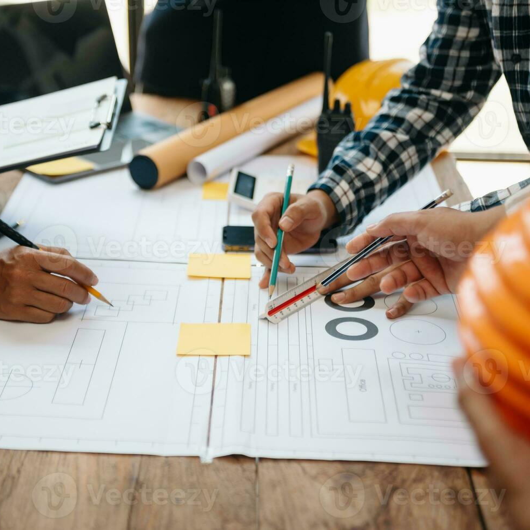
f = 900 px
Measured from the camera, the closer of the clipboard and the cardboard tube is the clipboard.
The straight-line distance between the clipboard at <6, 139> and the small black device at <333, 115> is 0.5 metres.
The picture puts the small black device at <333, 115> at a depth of 1.3 metres.
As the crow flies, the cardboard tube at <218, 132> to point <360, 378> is 0.6 metres.
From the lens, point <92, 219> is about 1.2 metres away.
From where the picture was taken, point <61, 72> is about 1.4 metres away.
